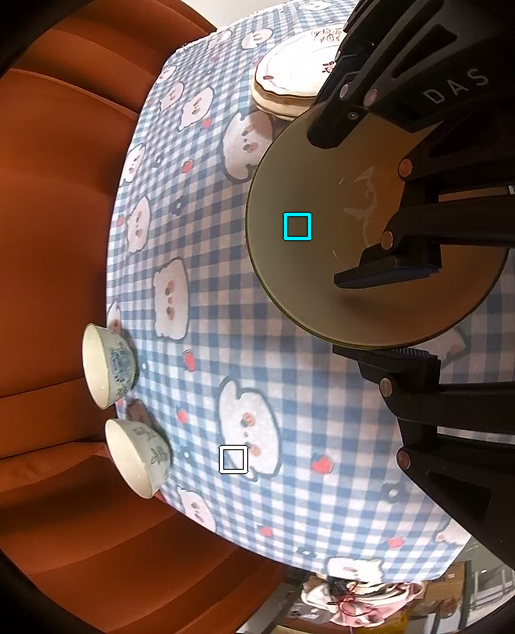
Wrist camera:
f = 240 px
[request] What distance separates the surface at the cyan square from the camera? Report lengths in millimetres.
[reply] 126 millimetres
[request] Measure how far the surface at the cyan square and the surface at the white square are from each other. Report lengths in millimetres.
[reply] 252 millimetres
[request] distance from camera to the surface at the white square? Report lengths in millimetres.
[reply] 243 millimetres
